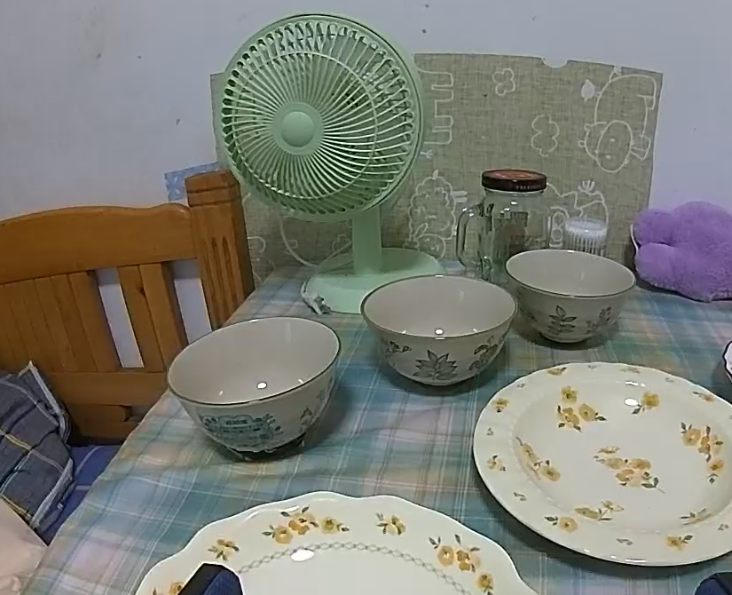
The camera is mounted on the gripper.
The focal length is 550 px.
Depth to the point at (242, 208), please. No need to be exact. Depth: 0.76 m.
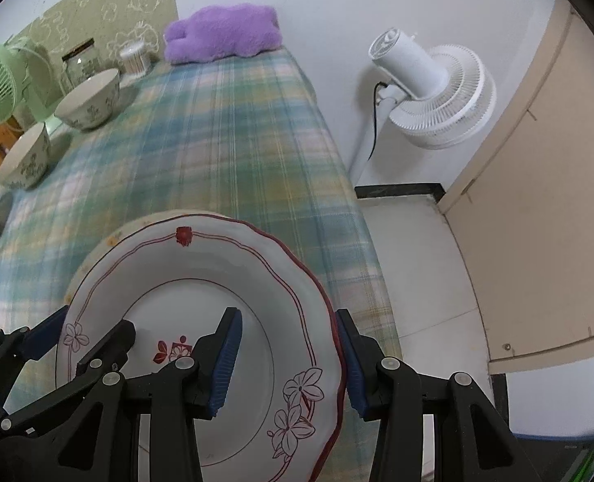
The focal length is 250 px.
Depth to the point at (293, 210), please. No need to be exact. Depth: 0.22 m.
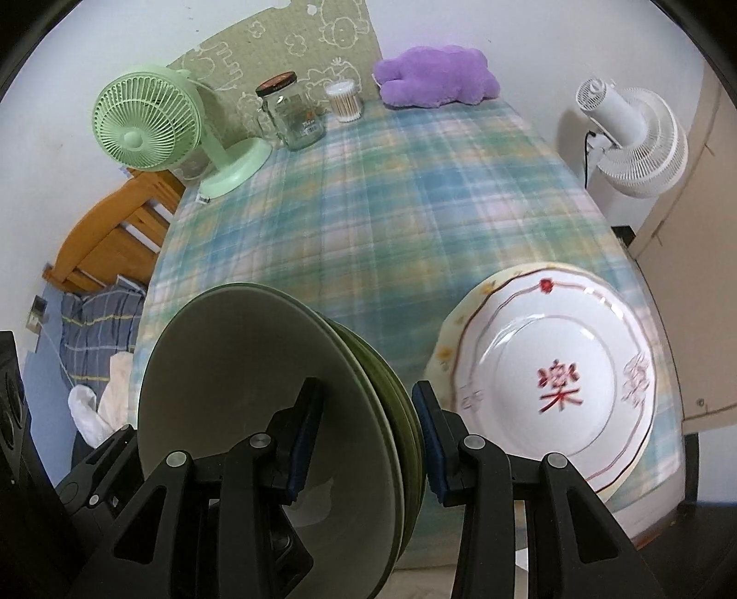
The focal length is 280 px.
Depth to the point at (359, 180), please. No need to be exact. Depth: 0.35 m.
